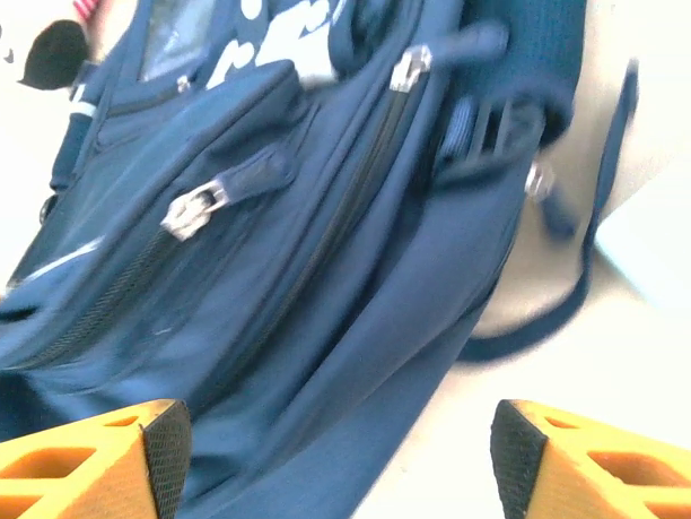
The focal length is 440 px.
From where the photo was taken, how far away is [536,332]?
20.4 centimetres

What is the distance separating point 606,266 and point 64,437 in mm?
206

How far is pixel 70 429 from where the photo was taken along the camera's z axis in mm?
75

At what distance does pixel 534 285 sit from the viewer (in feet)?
0.69

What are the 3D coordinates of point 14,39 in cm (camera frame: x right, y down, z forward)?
(-34.2, -22.7, 45.0)

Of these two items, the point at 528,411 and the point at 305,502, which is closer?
the point at 528,411

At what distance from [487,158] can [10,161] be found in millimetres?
671

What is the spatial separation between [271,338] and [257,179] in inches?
2.46

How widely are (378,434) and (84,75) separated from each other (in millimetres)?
488

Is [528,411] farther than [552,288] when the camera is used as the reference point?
No

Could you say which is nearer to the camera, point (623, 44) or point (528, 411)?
point (528, 411)

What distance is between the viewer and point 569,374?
0.19 meters

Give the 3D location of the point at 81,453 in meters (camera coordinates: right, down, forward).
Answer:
(-0.043, 0.032, 0.070)

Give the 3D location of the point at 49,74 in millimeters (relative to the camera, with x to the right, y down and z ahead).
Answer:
(-331, -207, 485)

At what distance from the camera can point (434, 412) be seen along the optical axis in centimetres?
22.3

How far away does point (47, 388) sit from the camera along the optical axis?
0.17 m

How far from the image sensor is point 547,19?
0.17m

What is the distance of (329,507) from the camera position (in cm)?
21.6

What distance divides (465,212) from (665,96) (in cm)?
11.6

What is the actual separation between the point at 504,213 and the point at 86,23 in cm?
59.2

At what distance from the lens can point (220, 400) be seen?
0.17m
